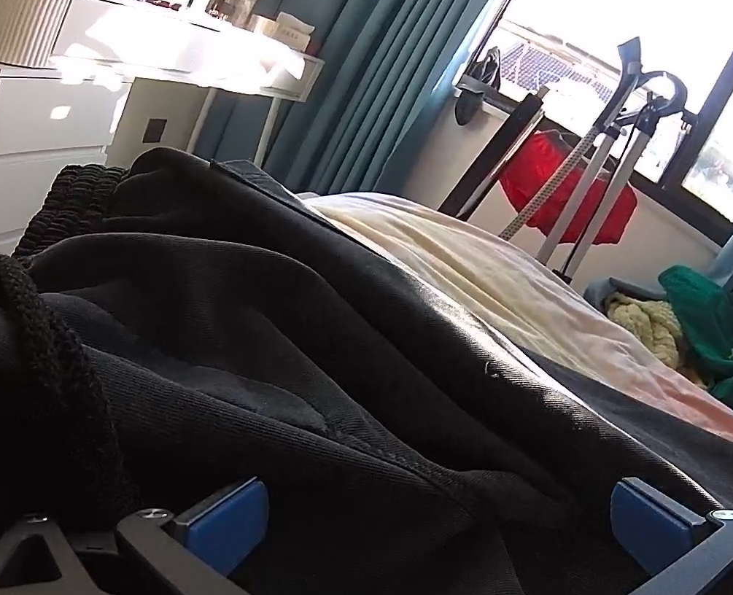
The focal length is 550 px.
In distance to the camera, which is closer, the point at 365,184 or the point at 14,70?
the point at 14,70

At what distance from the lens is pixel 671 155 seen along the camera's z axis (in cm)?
165.8

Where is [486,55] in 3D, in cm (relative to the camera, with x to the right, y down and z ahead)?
(40.6, -89.2, 182.6)

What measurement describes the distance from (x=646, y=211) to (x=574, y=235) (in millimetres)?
455

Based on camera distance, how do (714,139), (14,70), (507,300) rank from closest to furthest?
(507,300)
(14,70)
(714,139)

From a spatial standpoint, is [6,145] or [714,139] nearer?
[6,145]

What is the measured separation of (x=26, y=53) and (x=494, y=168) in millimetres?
928

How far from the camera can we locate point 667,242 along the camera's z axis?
5.400 feet

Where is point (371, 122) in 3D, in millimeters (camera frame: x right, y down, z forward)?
(6, -587, 1780)

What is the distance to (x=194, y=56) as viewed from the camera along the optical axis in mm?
1188

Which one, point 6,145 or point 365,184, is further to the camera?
point 365,184

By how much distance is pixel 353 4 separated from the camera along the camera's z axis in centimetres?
172.5

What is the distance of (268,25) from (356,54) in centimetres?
33.6

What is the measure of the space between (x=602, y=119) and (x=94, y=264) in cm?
120.9

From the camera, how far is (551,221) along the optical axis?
4.546ft

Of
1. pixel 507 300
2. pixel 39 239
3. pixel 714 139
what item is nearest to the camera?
pixel 39 239

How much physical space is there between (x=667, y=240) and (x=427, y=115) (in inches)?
35.91

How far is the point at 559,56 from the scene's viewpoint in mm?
1787

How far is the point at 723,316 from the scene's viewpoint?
1392mm

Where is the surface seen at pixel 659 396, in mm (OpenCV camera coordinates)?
(329, 108, 548)

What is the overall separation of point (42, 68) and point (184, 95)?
1.01m

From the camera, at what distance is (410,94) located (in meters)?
1.71

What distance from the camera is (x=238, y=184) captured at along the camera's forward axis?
32.8 centimetres
